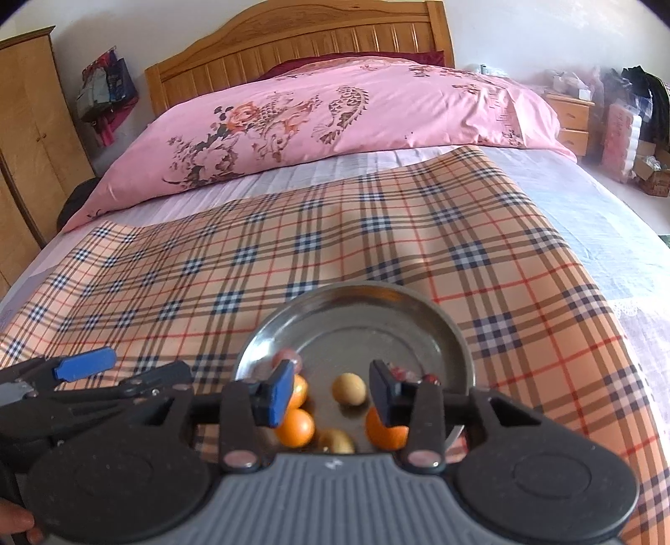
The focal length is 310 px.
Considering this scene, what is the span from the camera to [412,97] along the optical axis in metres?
0.724

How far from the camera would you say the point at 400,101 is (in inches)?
28.27

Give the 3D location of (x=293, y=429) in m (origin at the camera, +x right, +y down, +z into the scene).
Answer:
(-0.032, 0.105, 0.228)

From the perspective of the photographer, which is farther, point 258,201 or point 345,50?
point 345,50

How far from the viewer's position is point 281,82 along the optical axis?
839mm

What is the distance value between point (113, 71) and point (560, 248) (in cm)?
261.6

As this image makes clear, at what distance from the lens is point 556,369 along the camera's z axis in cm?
20.9

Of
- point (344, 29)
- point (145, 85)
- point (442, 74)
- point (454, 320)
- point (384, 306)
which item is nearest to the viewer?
point (454, 320)

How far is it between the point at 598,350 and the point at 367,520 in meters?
0.266

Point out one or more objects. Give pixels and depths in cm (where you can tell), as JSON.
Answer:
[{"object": "wardrobe", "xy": [29, 138]}, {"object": "nightstand", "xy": [571, 117], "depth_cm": 125.6}, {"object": "round steel dish", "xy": [355, 297], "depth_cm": 32.0}]

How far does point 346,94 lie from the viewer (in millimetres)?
734

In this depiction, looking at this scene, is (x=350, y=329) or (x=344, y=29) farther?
(x=344, y=29)

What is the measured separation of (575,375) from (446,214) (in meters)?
0.274

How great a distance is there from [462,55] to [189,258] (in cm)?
196.5

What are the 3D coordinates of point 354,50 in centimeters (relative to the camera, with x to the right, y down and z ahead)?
(12.0, -142.6, 141.8)

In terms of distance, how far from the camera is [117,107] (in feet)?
5.164

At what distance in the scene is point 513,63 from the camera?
1356mm

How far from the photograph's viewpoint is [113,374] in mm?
334
